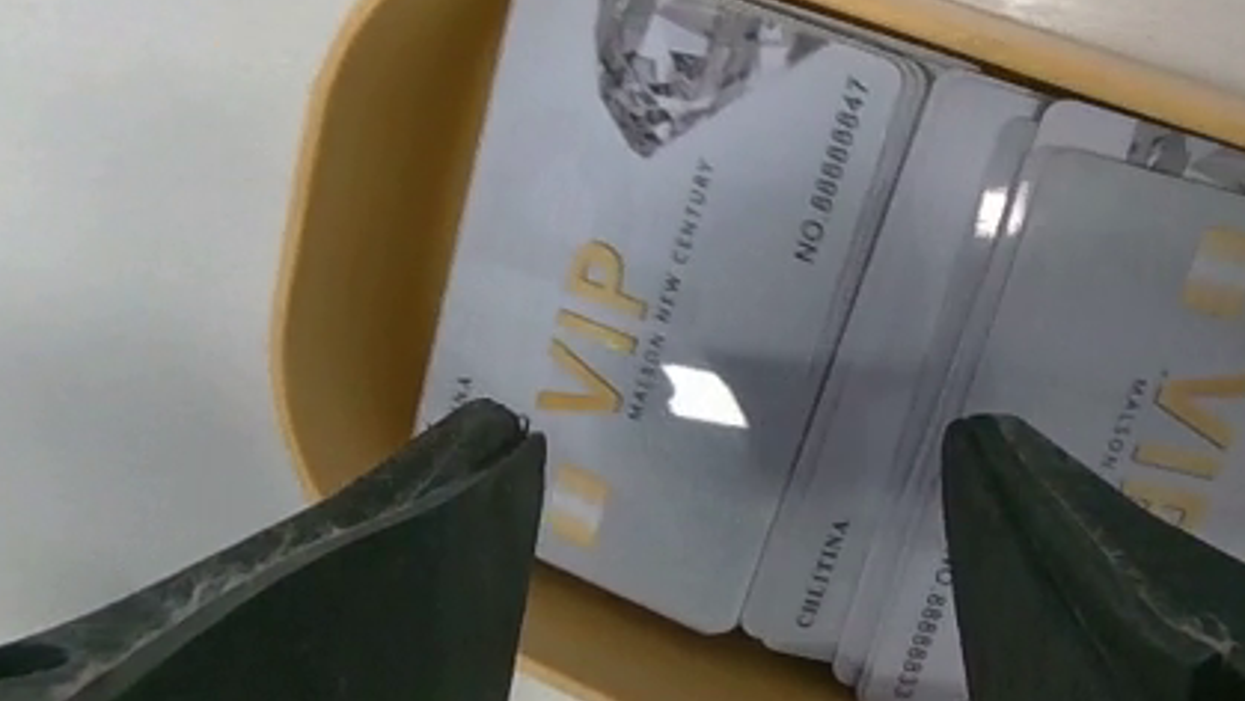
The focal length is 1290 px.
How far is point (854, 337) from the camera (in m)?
0.171
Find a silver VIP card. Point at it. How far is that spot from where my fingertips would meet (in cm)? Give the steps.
Where the fingertips would meet: pixel (735, 437), depth: about 14.9 cm
Silver VIP card: pixel (690, 138), depth: about 17.0 cm
Ahead = object depth - fingertip depth = 17.0 - 14.9 = 2.1 cm
Right of the fingertips: about -0.6 cm
Down from the fingertips: about -3.7 cm
Distance = sqrt(ahead^2 + right^2 + down^2) = sqrt(2.1^2 + (-0.6)^2 + (-3.7)^2) = 4.3 cm
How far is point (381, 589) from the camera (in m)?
0.093
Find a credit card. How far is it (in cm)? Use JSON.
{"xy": [833, 509], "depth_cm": 17.7}
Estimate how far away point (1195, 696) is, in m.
0.069
